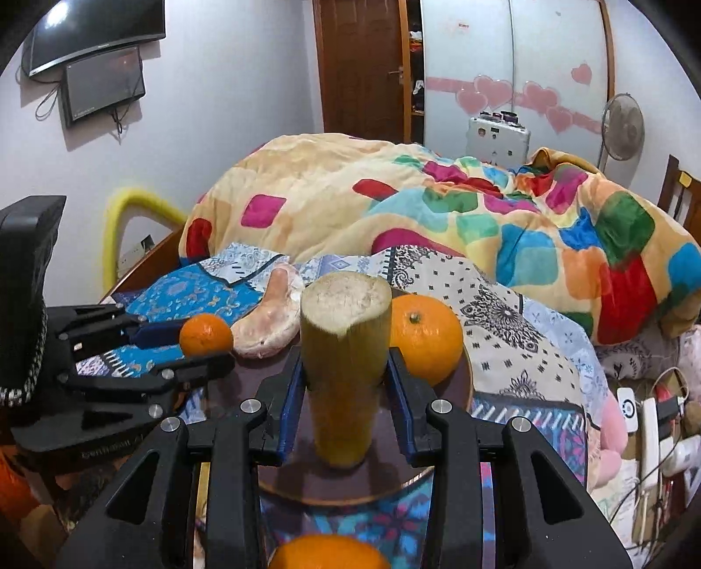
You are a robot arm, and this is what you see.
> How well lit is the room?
Fairly bright and evenly lit
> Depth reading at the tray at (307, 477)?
About 12.9 cm
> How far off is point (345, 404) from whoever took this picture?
About 9.6 cm
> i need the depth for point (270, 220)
About 49.5 cm
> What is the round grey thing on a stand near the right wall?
It is an electric fan.
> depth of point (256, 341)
About 19.8 cm
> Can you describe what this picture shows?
Robotic grippers work over a round brown plate in a bedroom, with one holding a tall pale yellowish-green object near some orange fruit and a bed with colourful covers behind.
